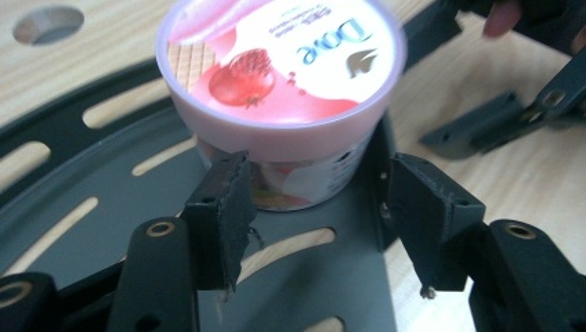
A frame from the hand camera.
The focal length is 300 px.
Please tell me the depth of the point at (368,296) as seen from the camera. No need to be exact.
That's 14 centimetres.

Depth to the pink round lidded tub located at (279,89), please. No need to be exact.
Estimated at 10 centimetres.

Which one is more in the foreground, the point at (292,291) or the point at (452,212)?
The point at (452,212) is closest.

Could you estimate how far the dark grey curved slotted tray located at (89,201) is from the camera? No need to be exact.
The depth is 16 centimetres.

Does the camera see the point at (259,310) from a shorter distance than the point at (194,97)? (Y/N)
N

From the pink round lidded tub located at (279,89), how far is the point at (452,212)? No need to be exact.
They're about 7 centimetres apart.

The point at (332,58) — depth? No need to be exact.
About 11 centimetres from the camera.

